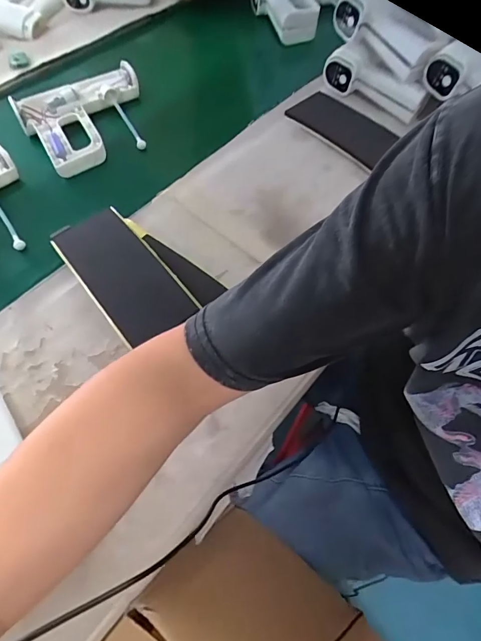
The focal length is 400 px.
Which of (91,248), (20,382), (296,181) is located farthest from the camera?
(296,181)

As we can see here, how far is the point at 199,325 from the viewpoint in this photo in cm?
27.4

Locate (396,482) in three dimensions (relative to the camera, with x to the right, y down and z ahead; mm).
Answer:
(208, 217, 533)

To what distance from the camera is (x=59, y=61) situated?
2.508 feet

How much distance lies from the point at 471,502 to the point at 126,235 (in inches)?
20.08

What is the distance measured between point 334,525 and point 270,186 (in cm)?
49.9

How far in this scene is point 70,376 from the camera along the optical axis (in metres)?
0.461

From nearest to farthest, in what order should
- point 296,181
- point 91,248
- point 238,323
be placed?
point 238,323 → point 91,248 → point 296,181

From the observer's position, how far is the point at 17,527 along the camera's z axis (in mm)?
227

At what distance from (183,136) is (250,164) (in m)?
0.233

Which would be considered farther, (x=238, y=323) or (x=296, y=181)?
(x=296, y=181)

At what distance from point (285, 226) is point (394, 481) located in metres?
0.383

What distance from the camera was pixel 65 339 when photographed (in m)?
0.482

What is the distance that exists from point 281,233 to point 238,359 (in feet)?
1.161

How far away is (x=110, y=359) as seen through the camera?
48.0 cm

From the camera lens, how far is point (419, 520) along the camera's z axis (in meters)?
0.518

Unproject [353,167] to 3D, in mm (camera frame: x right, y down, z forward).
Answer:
(178, -242, 629)

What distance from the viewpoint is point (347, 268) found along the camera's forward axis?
239 millimetres

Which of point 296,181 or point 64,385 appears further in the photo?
point 296,181

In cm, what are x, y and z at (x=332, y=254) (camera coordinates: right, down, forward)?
(5.7, -4.1, 24.6)

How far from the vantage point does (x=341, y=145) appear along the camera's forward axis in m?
0.654

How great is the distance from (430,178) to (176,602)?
0.410 metres

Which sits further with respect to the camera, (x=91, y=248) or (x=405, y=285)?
(x=91, y=248)
